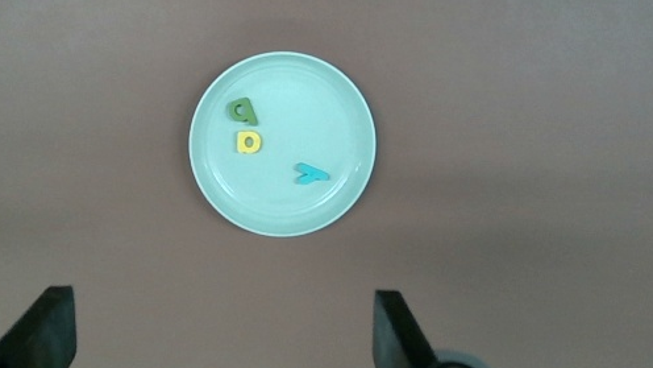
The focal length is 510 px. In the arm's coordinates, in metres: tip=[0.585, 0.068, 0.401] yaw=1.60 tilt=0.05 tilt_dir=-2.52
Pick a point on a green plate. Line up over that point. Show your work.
Green plate: at (302, 166)
Going straight down, the gripper lands at: (258, 141)
Error right in the image ~ 0.047 m
Error up in the image ~ -0.028 m
Image right, in the arm's axes = (cos(yaw), sin(yaw)) = (cos(1.60), sin(1.60)) = (-0.029, 1.000)
Image up, in the arm's axes = (-sin(yaw), cos(yaw)) = (-1.000, -0.029)
Move = error right * image right + error up * image up = 0.047 * (-0.029, 1.000) + (-0.028) * (-1.000, -0.029) = (0.027, 0.048) m
Goal = tip + move = (0.585, 0.068) + (0.027, 0.048) = (0.612, 0.116) m
Distance to move = sqrt(0.027**2 + 0.048**2) = 0.055 m
Already lined up (within 0.02 m)? 0.055 >= 0.02, so no
